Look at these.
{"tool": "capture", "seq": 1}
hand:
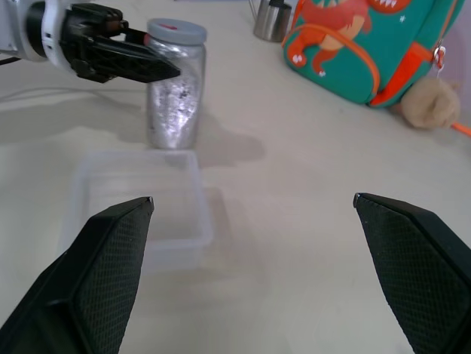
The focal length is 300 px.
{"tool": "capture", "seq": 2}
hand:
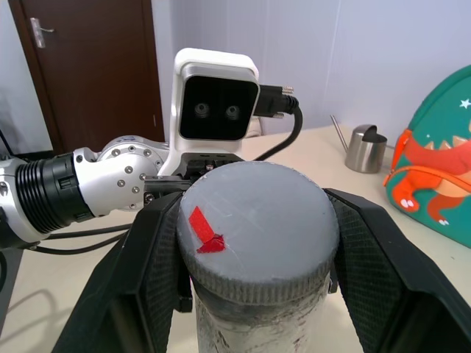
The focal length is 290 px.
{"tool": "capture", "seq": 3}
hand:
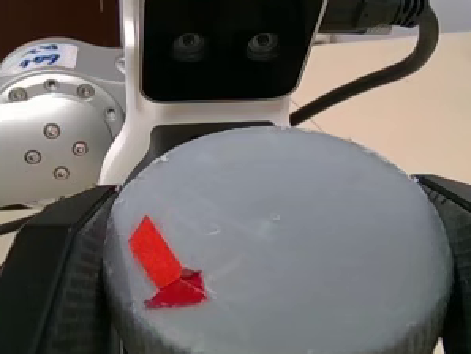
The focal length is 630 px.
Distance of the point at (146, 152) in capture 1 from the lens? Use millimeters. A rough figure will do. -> 326 millimetres
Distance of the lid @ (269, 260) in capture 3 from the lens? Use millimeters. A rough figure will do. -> 81 millimetres
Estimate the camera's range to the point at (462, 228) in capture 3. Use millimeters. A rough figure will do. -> 86 millimetres
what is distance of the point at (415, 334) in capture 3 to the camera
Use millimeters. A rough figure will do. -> 75 millimetres
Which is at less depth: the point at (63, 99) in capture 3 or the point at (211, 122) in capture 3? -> the point at (211, 122) in capture 3
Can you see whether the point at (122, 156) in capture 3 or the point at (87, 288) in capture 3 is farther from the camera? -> the point at (122, 156) in capture 3
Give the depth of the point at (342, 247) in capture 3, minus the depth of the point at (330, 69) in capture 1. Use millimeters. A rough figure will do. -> -427 millimetres
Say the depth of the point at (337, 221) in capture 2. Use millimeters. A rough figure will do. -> 87 millimetres
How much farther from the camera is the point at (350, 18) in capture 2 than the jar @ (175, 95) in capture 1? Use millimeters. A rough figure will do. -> 515 millimetres
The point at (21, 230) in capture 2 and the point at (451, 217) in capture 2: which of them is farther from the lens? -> the point at (451, 217) in capture 2
